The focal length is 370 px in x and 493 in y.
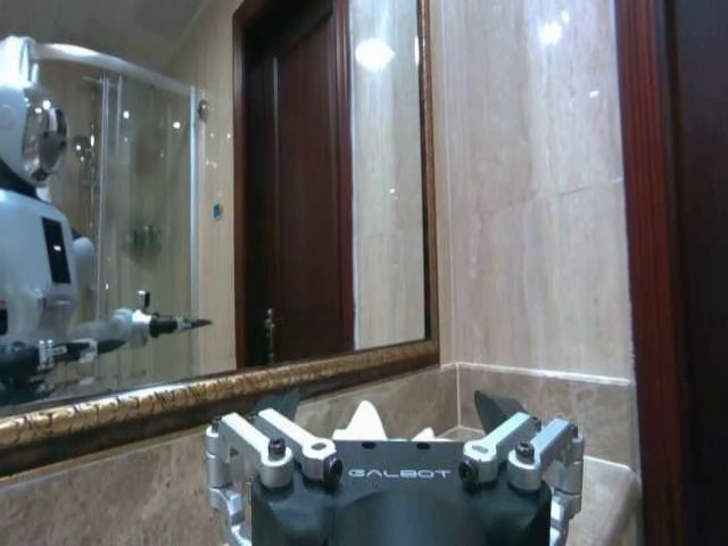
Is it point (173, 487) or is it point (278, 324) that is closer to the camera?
point (173, 487)

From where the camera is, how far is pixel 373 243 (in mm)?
1115

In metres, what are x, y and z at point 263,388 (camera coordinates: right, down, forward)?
(-0.148, 0.119, 0.514)

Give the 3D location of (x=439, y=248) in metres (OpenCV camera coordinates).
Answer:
(0.176, -0.050, 0.922)

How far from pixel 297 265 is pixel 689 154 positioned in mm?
1233

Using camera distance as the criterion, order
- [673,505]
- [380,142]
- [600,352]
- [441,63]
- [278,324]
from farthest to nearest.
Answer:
[278,324] > [380,142] > [441,63] > [600,352] > [673,505]

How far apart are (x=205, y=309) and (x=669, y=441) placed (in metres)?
1.78

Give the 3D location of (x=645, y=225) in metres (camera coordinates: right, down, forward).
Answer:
(0.490, -0.065, 0.648)

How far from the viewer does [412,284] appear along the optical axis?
1019 mm

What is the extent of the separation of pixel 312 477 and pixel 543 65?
0.90 meters

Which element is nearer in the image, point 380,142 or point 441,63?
point 441,63

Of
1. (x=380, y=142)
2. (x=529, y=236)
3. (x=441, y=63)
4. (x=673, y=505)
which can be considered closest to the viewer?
(x=673, y=505)

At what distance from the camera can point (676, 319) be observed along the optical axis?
2.053 ft

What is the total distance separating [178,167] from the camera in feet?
6.45

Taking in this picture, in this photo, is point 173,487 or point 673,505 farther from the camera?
point 673,505

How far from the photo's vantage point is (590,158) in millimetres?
740

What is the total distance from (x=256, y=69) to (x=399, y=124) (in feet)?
3.23

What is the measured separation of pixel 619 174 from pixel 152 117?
6.902ft

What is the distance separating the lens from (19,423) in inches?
13.23

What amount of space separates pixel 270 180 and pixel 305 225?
12.45 inches

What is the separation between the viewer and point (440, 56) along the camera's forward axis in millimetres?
994

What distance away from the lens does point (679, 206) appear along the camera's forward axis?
67.3 cm

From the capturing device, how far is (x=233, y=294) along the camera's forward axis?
1629 mm
